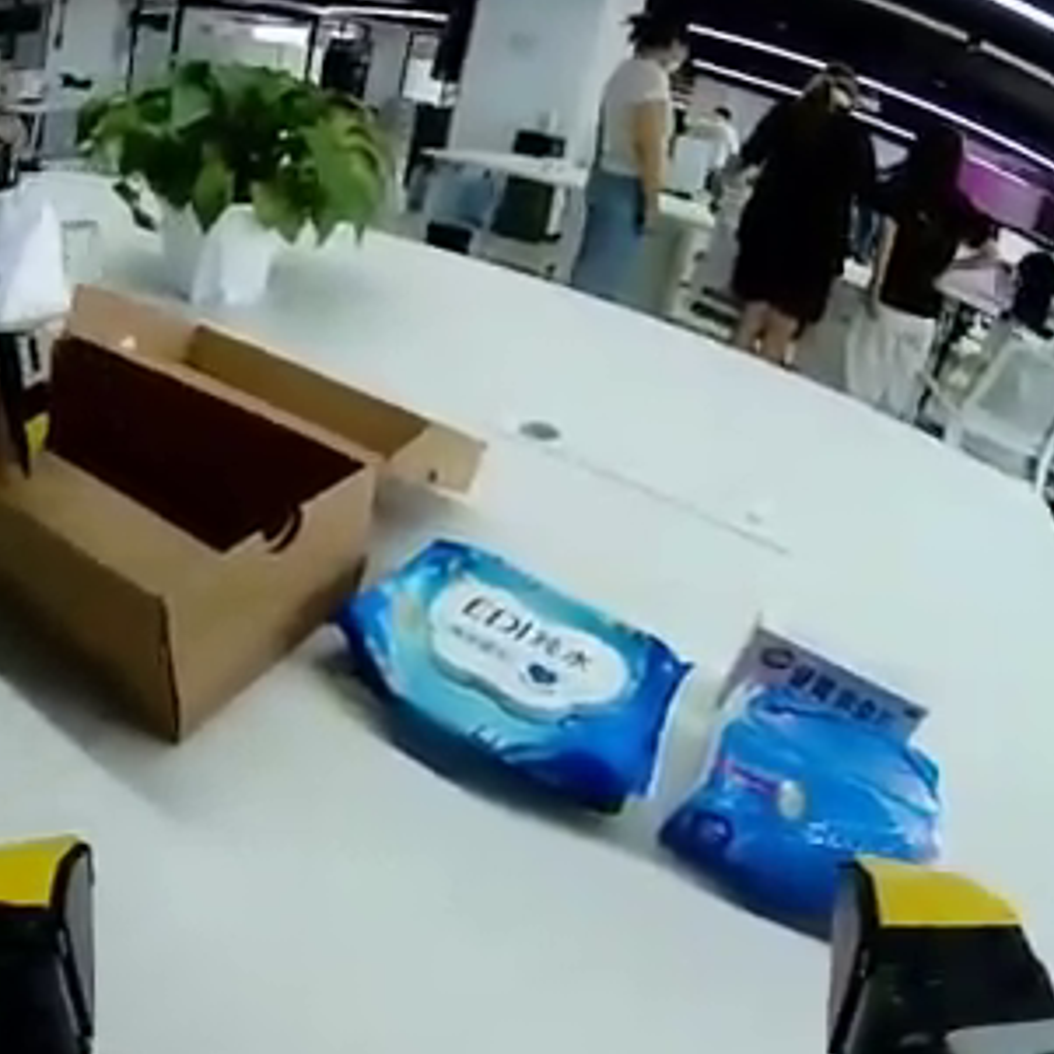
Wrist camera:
Between the potted green plant @ (243, 155) and the soft blue tissue pack @ (491, 663), the one that lies farther from the camera is the potted green plant.
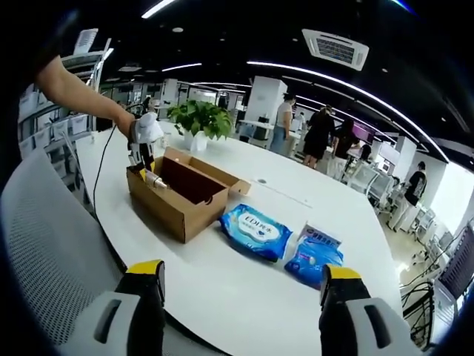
Between the potted plant and the cardboard shoe box, the one that lies farther from the camera is the potted plant.
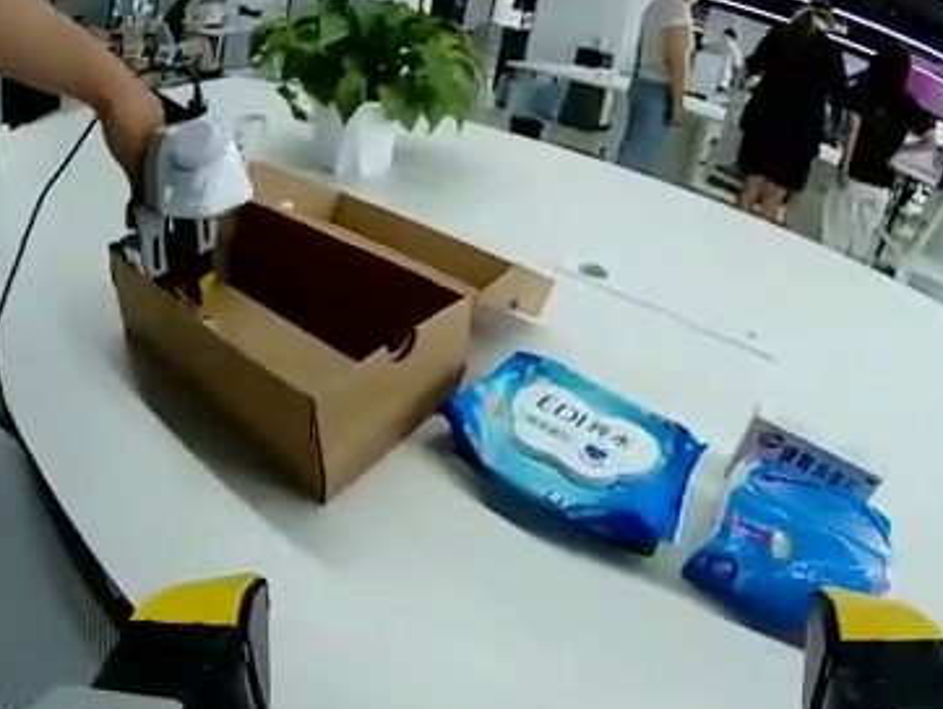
Between the cardboard shoe box and the soft blue tissue pack @ (563, 444), the one that lies farther from the camera is the cardboard shoe box.
